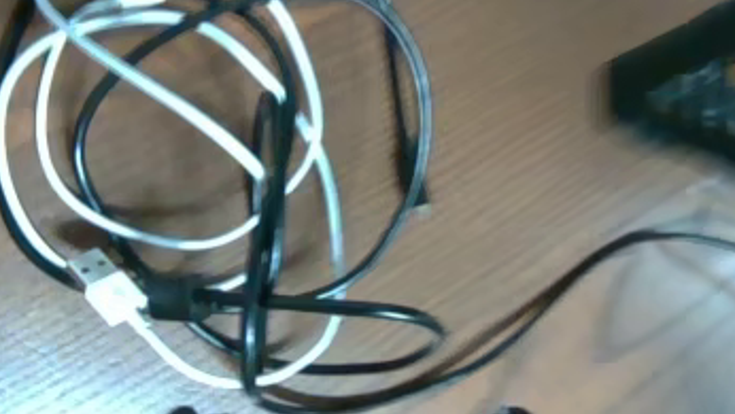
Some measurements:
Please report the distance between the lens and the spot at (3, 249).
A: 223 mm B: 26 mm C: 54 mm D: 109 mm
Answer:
A
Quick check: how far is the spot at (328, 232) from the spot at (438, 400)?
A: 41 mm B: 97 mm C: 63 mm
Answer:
B
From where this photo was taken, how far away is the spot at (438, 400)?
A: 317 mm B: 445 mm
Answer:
A
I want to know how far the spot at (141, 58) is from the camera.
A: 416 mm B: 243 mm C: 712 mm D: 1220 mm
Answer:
B
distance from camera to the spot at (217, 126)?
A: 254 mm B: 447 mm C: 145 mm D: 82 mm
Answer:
A
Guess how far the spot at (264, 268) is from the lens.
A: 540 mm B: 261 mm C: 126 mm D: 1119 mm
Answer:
B
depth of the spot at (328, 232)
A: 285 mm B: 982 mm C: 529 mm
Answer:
A
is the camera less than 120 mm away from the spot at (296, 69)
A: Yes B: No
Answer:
B
